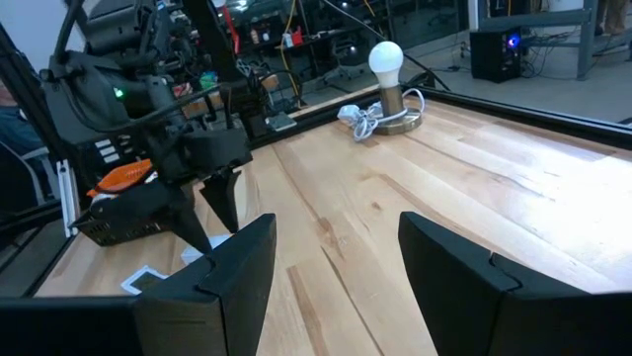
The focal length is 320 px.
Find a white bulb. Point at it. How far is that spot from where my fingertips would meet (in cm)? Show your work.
Where the fingertips would meet: pixel (345, 230), depth: about 10.9 cm
White bulb: pixel (387, 54), depth: about 57.3 cm
Forward = object depth - fingertip depth = 57.3 - 10.9 = 46.4 cm
Right of the fingertips: about 12.0 cm
Down from the fingertips: about -23.3 cm
Distance = sqrt(forward^2 + right^2 + down^2) = sqrt(46.4^2 + 12.0^2 + (-23.3)^2) = 53.3 cm
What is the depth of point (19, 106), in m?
0.572
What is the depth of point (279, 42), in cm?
383.2
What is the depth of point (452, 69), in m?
3.828
